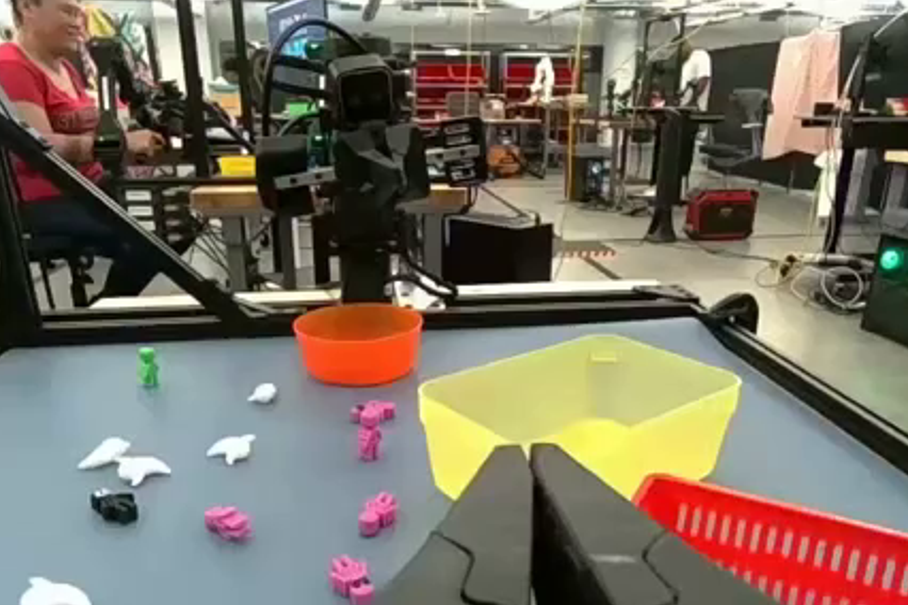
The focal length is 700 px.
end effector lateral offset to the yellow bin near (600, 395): right by 9.5 cm
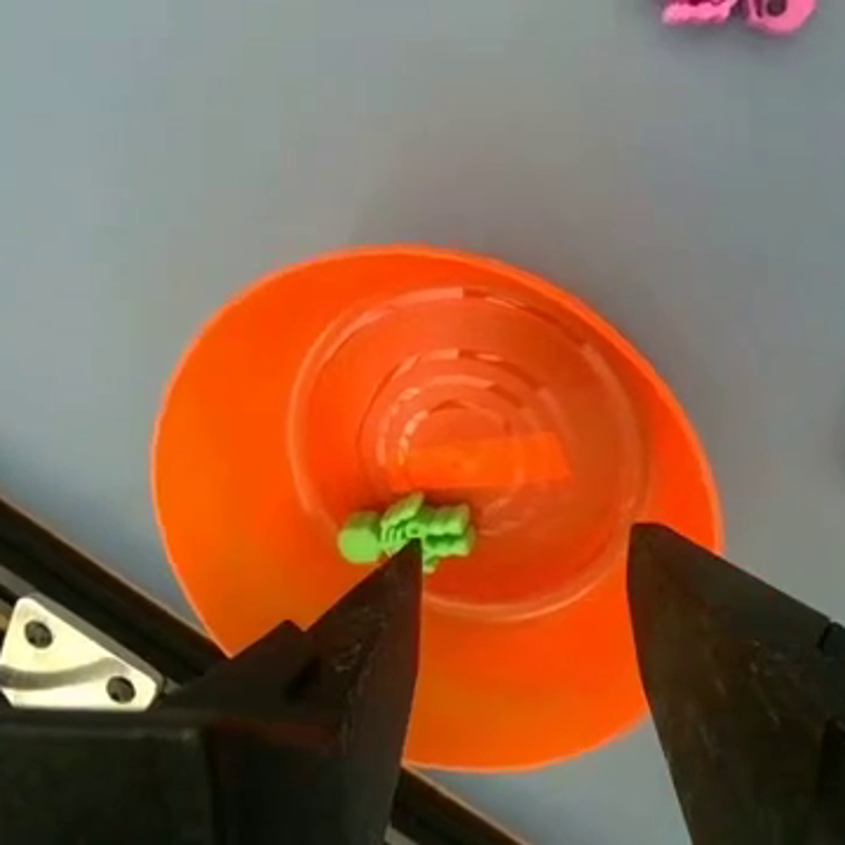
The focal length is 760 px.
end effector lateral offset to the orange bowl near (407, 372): left by 1.8 cm
